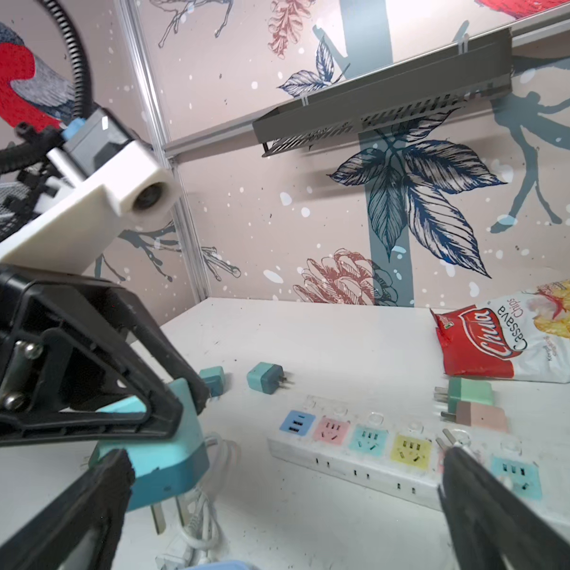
Operator: What's the spacing between the jaw tips and the long white power strip at pixel <380, 450>?
Robot: Roughly 0.270 m
Operator: Tell me the sideways distance I'd have to cover to line up with the teal plug at pixel <266, 376>.
Robot: Left 0.025 m
Operator: Quick check: fingertips to the teal plug at pixel <266, 376>, along the approach axis, how far?
Robot: Roughly 0.311 m
